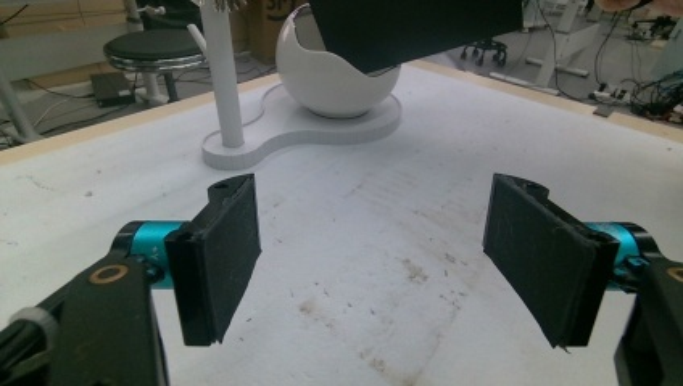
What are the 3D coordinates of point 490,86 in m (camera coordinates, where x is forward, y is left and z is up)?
(0.602, -0.257, 0.185)

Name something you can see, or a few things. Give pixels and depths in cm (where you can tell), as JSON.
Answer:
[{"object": "wallet", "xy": [419, 26]}, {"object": "bowl", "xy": [322, 76], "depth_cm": 33.3}]

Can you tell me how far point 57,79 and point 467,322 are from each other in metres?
2.539

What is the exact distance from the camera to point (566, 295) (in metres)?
0.074

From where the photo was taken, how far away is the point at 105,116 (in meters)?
1.756

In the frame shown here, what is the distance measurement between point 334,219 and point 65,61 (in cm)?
176.4

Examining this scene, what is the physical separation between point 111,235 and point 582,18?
10.238 feet

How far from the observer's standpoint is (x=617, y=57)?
286.2 cm

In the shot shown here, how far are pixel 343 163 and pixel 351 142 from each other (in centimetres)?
3.9

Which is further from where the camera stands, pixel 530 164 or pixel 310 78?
pixel 530 164

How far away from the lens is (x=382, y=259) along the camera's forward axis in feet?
0.794

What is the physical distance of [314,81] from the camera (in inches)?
13.34

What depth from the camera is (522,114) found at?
470mm

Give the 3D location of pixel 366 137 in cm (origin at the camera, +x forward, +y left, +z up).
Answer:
(37.3, -2.6, 5.9)

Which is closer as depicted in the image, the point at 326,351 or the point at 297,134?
the point at 326,351

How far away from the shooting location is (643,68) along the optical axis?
2574mm

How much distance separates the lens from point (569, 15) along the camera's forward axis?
7.087 feet

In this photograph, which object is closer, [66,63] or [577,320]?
[577,320]
